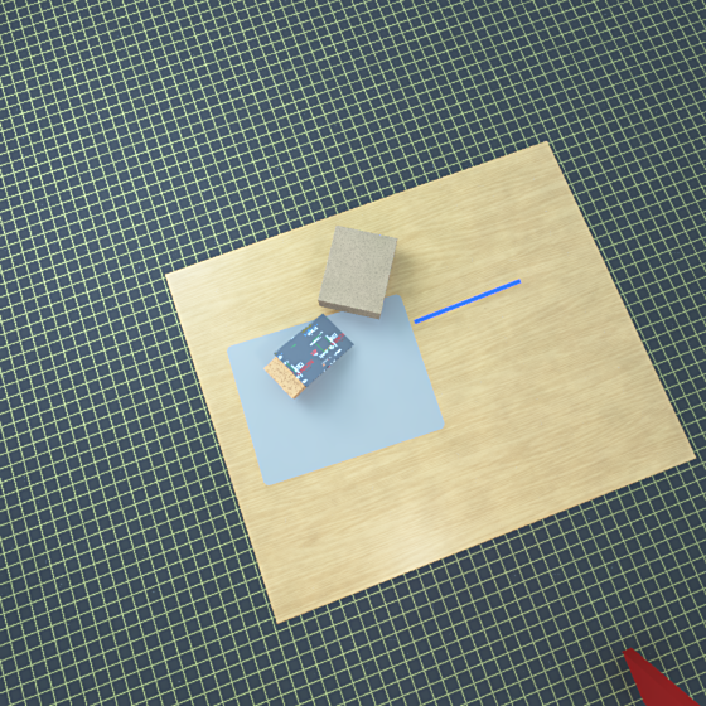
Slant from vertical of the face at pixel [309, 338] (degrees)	70
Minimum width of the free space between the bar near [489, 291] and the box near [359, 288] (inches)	2.8
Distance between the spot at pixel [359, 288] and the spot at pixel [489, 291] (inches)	11.0
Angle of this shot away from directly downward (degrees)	8
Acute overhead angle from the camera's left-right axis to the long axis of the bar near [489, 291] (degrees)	22
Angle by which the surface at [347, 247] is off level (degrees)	0
